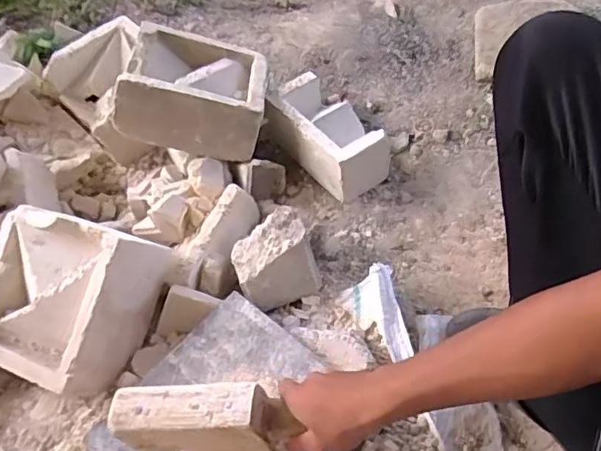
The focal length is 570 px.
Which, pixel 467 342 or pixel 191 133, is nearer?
pixel 467 342

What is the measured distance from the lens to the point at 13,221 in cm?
83.4

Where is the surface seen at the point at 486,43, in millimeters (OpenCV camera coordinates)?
(345, -334, 1010)

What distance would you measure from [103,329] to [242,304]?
16.6 centimetres

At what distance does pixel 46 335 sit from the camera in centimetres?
80.0

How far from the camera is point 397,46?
44.87 inches

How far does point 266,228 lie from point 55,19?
75.5 centimetres

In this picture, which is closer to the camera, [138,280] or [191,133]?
[138,280]

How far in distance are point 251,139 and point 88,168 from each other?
312mm

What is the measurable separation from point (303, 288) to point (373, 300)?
100 millimetres

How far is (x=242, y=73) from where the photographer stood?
0.99m

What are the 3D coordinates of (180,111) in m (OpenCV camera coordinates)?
(-0.164, -0.163, 0.874)

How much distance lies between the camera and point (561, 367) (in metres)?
0.39

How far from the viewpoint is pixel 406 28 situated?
1173 mm

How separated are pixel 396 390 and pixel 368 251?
396mm

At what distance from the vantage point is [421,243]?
2.811 ft

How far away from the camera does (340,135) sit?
89.7cm

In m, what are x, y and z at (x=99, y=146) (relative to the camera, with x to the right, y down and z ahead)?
(-0.331, -0.132, 1.060)

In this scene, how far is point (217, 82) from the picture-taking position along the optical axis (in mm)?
917

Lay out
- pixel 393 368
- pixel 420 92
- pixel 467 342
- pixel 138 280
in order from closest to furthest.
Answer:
pixel 467 342, pixel 393 368, pixel 138 280, pixel 420 92

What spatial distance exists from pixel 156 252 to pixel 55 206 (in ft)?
0.86

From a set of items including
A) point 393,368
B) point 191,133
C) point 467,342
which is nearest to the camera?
point 467,342

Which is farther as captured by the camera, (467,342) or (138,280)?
(138,280)
